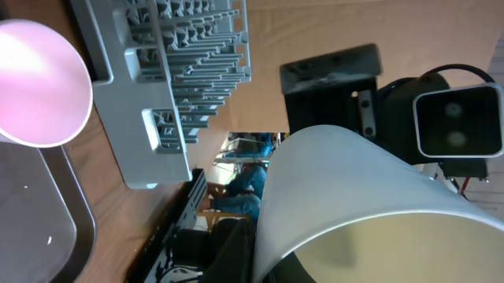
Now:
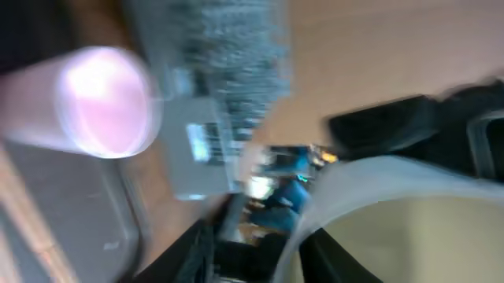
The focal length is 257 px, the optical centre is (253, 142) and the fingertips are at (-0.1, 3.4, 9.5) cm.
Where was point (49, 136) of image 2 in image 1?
out of view
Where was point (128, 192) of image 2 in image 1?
[76, 180]
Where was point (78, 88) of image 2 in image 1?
out of view
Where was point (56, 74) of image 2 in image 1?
out of view
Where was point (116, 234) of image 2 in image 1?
[62, 227]
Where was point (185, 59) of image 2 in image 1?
[133, 38]
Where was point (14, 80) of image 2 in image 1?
out of view
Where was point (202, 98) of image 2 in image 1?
[154, 83]
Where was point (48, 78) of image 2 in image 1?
out of view
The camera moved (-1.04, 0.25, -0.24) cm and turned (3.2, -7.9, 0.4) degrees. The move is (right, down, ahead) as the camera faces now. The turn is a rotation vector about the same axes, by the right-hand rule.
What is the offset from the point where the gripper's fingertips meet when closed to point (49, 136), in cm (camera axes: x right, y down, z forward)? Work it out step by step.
Same point in image 1: out of view, so can't triangulate
Estimated depth ≈ 16.6 cm
Right of the camera ≈ -13.4 cm
Down from the camera ≈ -0.4 cm
Offset = (right, down, depth) − fingertips = (-13.4, -0.4, 16.6) − (-0.1, 3.4, 9.5) = (-13.3, -3.8, 7.1) cm
Between the fingers? no
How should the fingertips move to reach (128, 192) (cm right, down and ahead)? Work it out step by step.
Same point in image 1: (76, 180)
Lens distortion: small
Corrected for the turn = (76, 180) rotated by (-3.2, 7.9, -0.4) degrees = (123, 192)
Parallax in x = 123 − 128 = -5 px, too small to triangulate
Estimated depth ≈ 29.8 cm
Right of the camera ≈ -14.7 cm
Down from the camera ≈ 6.0 cm
Offset = (right, down, depth) − fingertips = (-14.7, 6.0, 29.8) − (-0.1, 3.4, 9.5) = (-14.6, 2.6, 20.3) cm
Between the fingers? no
